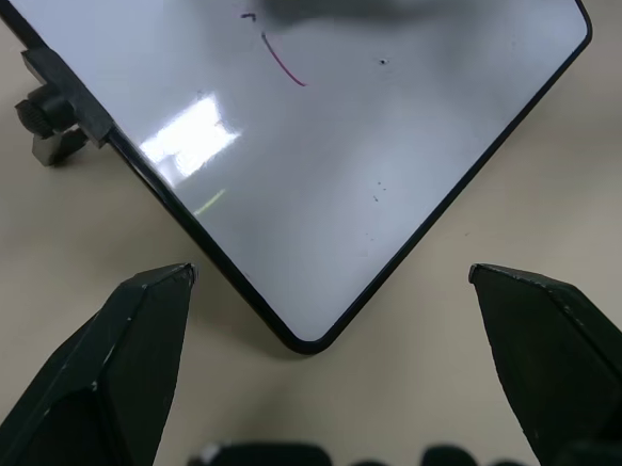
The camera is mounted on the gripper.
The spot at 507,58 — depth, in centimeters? 21.3 cm
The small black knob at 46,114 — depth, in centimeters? 11.6 cm
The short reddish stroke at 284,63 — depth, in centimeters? 15.8 cm
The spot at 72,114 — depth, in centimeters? 12.1 cm
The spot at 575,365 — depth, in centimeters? 6.9 cm
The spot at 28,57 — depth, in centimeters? 11.7 cm
